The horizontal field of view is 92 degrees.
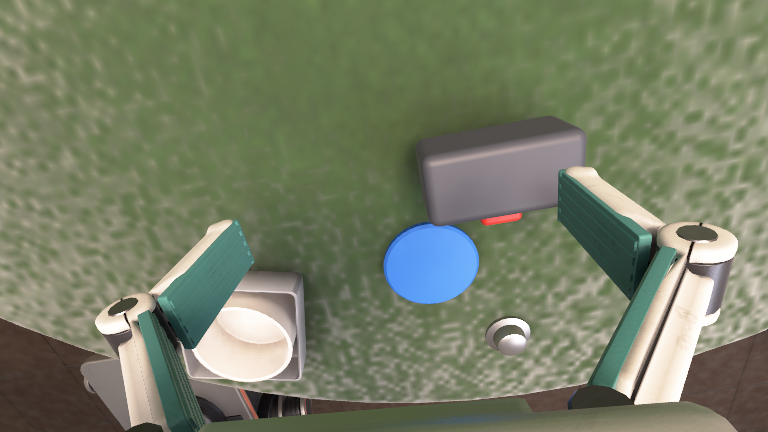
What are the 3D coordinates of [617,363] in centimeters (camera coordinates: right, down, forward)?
(4.5, 2.8, 7.2)

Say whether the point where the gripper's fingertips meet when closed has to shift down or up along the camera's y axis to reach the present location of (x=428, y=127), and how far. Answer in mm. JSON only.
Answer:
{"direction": "up", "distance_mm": 83}

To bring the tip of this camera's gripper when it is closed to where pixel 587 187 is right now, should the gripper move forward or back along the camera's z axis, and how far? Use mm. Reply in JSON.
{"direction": "back", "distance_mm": 34}

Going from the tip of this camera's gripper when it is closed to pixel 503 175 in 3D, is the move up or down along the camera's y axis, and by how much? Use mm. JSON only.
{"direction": "up", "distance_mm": 31}

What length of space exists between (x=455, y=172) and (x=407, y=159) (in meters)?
0.096

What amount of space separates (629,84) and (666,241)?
0.298 meters

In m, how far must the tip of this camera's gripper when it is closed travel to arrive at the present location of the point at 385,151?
0.193

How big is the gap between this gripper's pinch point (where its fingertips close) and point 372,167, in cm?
19.6

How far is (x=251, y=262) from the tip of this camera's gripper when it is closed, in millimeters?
74

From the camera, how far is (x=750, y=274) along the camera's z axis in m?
0.427

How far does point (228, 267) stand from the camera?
162mm

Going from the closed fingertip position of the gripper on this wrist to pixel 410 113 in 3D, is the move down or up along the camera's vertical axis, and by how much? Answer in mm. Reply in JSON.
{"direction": "up", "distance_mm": 95}

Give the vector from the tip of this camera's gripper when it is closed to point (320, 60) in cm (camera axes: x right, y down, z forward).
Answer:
(-5.9, -13.4, 14.6)

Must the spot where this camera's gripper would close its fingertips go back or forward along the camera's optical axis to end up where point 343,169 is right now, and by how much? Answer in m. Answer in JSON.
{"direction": "forward", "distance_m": 0.190}

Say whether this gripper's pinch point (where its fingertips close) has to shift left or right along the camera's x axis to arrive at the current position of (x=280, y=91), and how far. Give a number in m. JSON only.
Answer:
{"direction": "left", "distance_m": 0.096}

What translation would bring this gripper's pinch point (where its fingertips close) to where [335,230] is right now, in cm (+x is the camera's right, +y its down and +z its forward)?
(-5.6, 1.4, 21.9)

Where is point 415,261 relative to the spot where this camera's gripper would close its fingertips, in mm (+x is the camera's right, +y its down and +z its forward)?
(29, 48, 228)

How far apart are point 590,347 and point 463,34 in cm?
40.7

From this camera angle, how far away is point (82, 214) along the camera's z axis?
0.378m

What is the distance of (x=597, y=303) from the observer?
0.441 m
